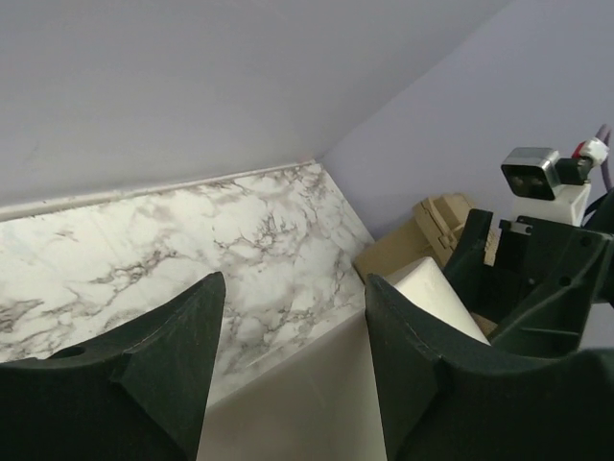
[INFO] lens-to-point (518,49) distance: 69.8 cm
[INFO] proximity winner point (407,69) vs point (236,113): point (236,113)
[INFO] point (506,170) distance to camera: 33.1 cm
